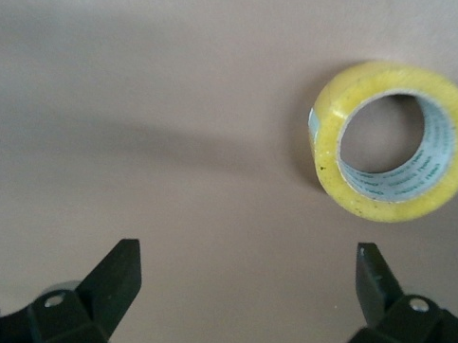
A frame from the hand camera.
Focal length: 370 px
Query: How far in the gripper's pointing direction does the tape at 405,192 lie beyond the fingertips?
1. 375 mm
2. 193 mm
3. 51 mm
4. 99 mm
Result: 4
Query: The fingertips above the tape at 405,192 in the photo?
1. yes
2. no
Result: 2
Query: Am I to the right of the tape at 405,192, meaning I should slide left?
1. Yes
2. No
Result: 2
